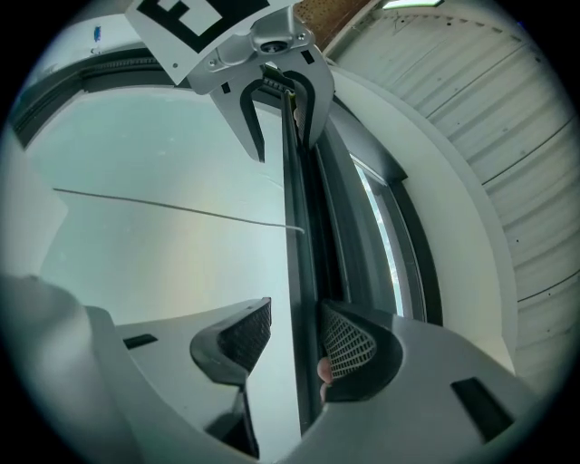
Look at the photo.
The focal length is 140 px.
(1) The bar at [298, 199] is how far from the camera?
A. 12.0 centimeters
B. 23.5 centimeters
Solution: A.
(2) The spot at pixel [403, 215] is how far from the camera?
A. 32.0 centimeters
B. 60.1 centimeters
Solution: B.
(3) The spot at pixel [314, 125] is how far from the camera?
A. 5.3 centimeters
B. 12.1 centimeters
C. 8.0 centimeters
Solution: B.
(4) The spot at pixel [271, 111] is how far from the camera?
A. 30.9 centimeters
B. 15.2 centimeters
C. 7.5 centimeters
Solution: A.
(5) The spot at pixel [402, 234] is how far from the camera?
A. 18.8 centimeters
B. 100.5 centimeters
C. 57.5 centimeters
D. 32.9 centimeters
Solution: C.
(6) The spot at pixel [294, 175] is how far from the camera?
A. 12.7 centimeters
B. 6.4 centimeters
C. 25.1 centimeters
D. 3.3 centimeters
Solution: A.
